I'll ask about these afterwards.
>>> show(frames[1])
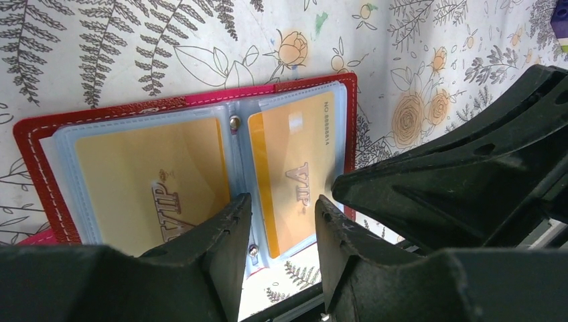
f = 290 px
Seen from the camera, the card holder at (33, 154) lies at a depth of 10.1cm.
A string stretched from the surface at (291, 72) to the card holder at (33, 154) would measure 11.6cm.
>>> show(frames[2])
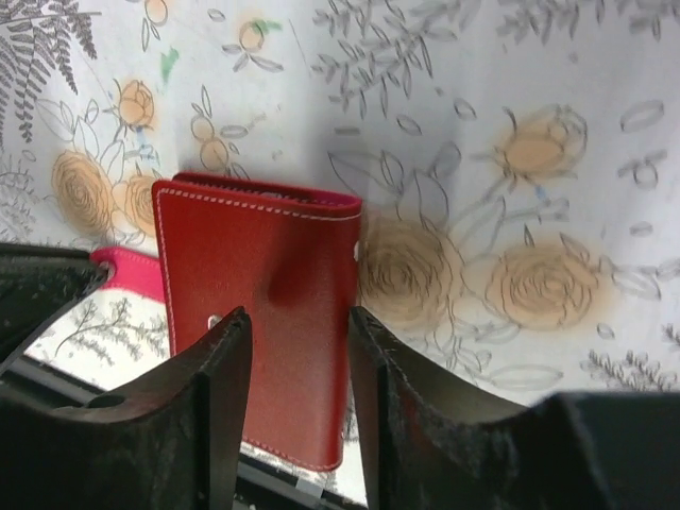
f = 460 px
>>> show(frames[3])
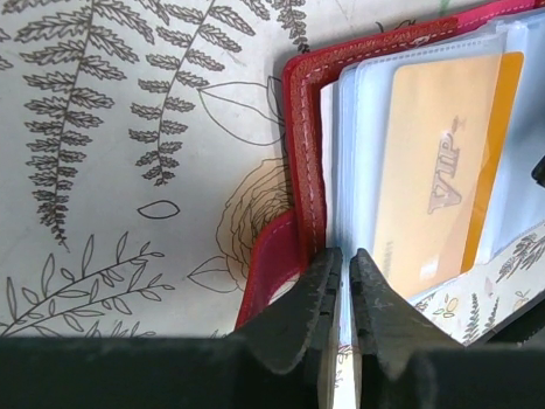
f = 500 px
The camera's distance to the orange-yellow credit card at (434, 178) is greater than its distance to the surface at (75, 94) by 5.5cm.
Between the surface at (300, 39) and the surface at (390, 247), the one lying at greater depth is the surface at (390, 247).
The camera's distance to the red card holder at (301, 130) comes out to 12.2cm.
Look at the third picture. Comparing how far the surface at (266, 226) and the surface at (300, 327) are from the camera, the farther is the surface at (266, 226).
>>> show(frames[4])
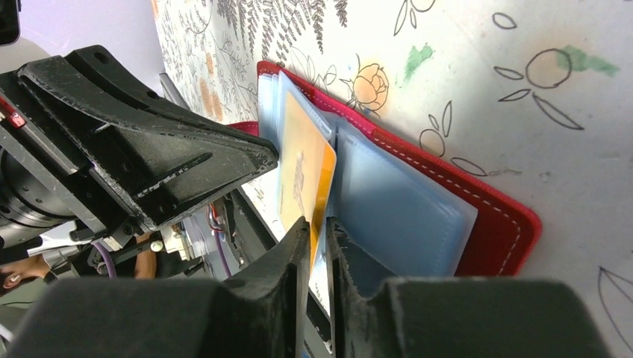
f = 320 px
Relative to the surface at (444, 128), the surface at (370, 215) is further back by 2.7cm.
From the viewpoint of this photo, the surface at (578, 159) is 6.6cm away.
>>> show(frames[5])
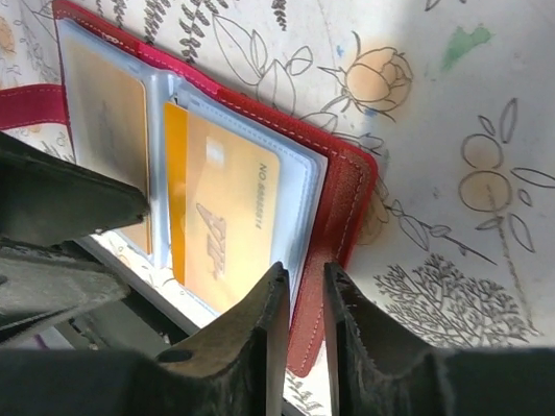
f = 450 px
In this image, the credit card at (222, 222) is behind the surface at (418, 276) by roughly 3.6cm.
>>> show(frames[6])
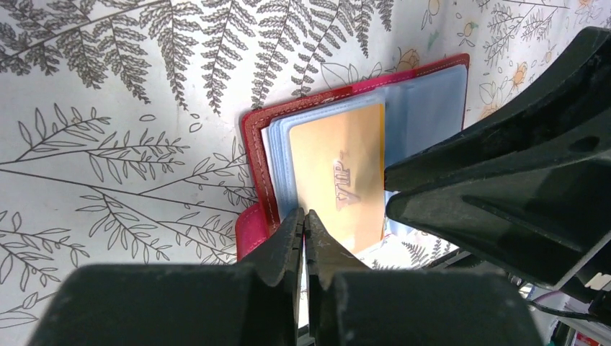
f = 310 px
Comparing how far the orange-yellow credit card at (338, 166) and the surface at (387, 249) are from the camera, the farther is the surface at (387, 249).
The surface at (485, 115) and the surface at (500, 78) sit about 2.9cm from each other.
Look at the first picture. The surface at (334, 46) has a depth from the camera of 16.5cm.
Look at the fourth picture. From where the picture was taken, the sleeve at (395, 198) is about 10.4cm away.
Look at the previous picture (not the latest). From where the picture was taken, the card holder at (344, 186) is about 13.1cm away.
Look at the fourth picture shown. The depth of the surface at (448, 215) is 8.7cm.
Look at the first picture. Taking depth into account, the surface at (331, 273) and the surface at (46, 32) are 12.4cm apart.
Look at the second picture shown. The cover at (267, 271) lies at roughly 14.9cm from the camera.
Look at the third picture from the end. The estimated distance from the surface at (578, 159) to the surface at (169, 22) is 44.8cm.
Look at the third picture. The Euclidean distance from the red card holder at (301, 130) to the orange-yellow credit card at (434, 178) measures 5.4cm.
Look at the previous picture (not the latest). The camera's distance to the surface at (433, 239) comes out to 12.2cm.
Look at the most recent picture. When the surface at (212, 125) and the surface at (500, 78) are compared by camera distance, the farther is the surface at (500, 78).
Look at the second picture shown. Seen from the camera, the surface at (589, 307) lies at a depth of 13.1cm.
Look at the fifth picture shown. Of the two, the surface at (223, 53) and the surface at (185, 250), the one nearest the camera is the surface at (223, 53).
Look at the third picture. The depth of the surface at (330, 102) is 12.1cm.
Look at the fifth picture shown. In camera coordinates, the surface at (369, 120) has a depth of 12.1cm.
